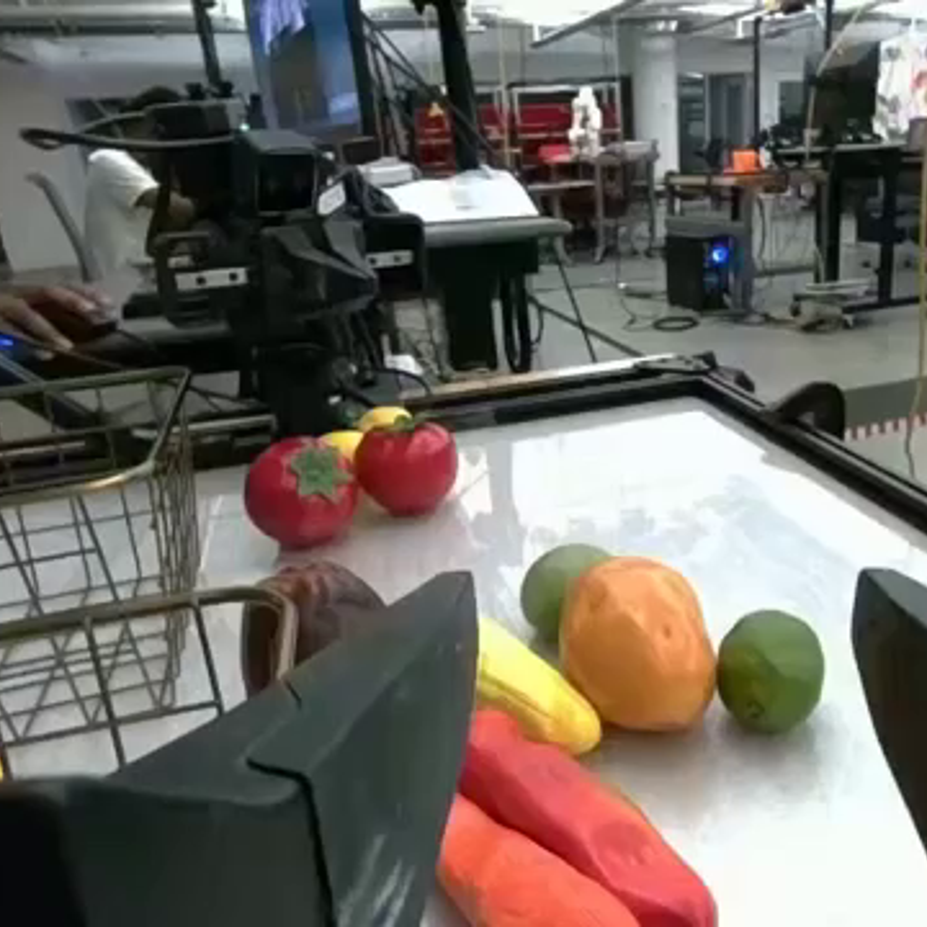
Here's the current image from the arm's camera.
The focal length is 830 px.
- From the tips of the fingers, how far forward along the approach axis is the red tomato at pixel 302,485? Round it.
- 38 centimeters.
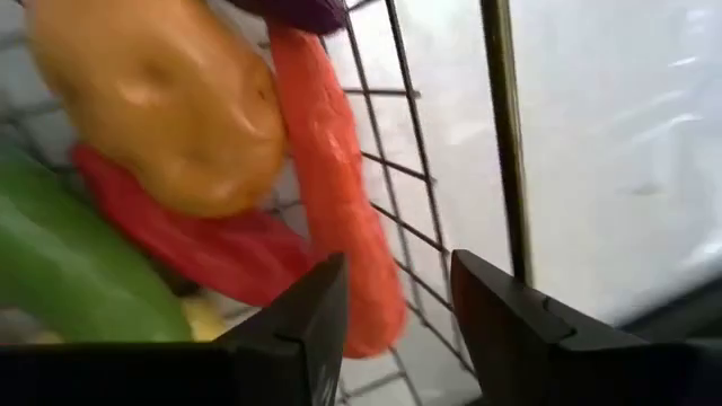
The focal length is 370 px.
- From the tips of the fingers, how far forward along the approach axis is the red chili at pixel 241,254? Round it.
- 6 centimeters.
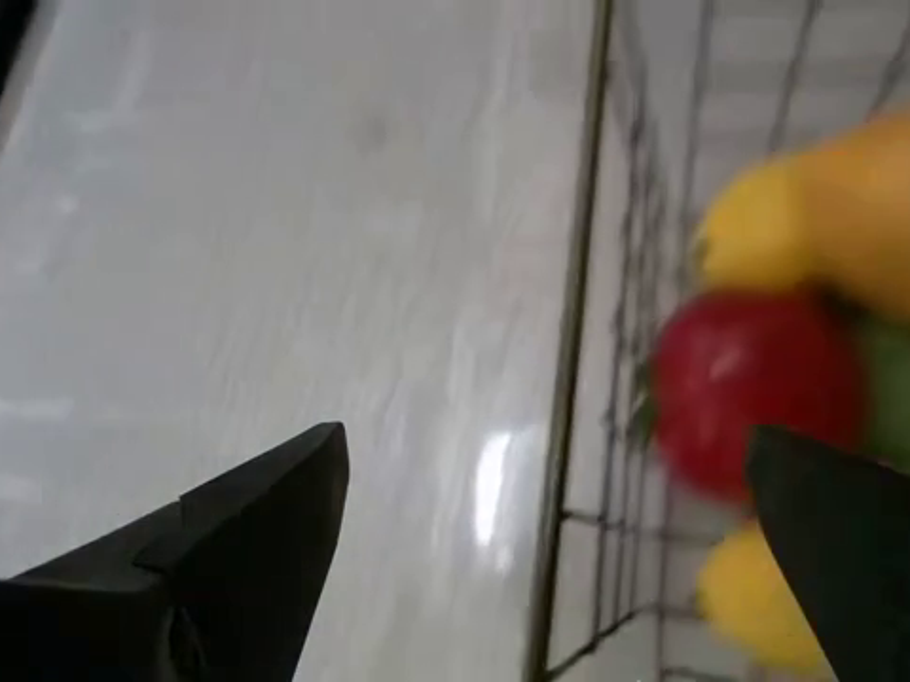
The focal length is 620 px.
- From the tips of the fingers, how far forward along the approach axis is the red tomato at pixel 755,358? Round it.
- 5 centimeters.
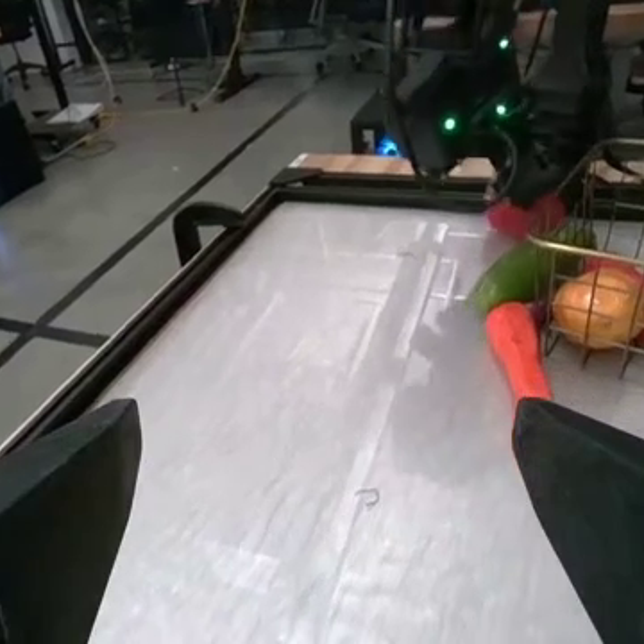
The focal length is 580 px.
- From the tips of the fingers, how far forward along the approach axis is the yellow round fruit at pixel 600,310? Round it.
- 33 centimeters.
